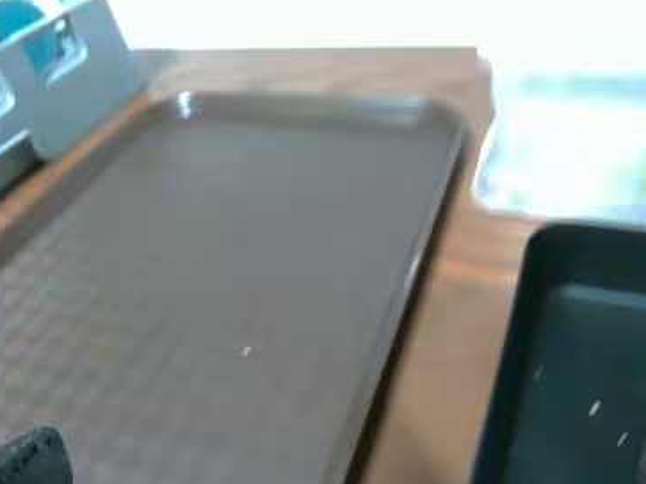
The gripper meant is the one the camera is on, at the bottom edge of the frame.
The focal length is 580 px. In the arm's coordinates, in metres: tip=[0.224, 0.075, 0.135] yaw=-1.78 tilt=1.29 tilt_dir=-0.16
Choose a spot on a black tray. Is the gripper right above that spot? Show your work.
Black tray: pixel (634, 296)
Where the gripper would land: below the picture
Gap right in the picture ≈ 0.129 m
Gap up in the picture ≈ 0.167 m
Picture right, in the arm's axes = (cos(yaw), sin(yaw)) = (cos(-1.78), sin(-1.78)) = (-0.208, -0.978)
Picture up, in the arm's axes = (-sin(yaw), cos(yaw)) = (0.978, -0.208)
Move = gap right · picture right + gap up · picture up = 0.129 · (-0.208, -0.978) + 0.167 · (0.978, -0.208) = (0.136, -0.161) m
New position = tip + move = (0.224, 0.075) + (0.136, -0.161) = (0.360, -0.086) m
Length of the move = √(0.136² + (-0.161)²) = 0.211 m
Lined up (within 0.02 m)? 0.211 ≥ 0.02, so no
